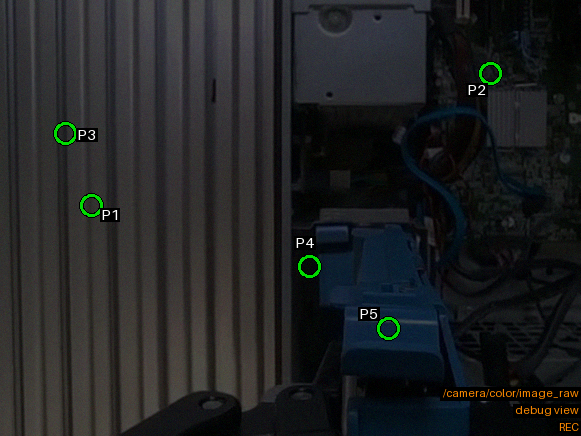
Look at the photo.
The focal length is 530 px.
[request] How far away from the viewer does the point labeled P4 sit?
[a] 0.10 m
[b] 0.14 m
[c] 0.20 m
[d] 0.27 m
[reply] d
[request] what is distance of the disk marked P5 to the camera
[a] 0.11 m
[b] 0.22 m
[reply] a
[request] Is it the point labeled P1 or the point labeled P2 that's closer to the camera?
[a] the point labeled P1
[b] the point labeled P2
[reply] b
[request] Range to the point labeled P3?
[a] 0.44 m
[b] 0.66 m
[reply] a
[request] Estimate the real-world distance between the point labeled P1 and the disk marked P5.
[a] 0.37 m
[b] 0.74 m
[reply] a
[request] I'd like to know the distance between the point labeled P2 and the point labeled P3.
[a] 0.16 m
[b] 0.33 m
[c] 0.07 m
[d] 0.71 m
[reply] b
